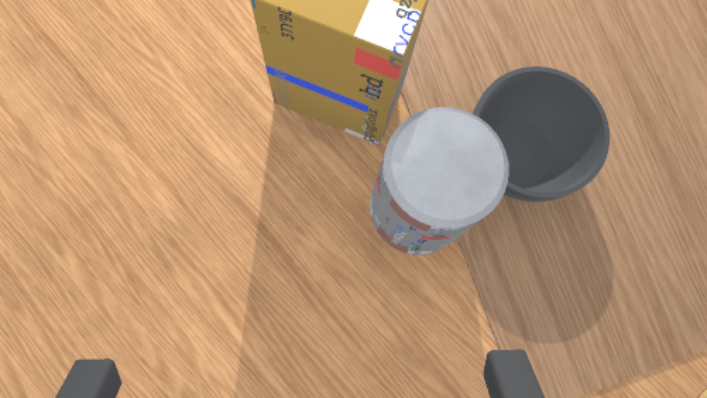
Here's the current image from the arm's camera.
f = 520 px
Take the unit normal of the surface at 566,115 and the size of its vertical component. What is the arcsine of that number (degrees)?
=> 23
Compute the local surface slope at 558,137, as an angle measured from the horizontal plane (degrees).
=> 49
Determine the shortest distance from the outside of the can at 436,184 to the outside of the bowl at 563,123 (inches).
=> 0.3
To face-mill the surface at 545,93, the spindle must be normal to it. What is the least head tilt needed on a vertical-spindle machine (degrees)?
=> 72
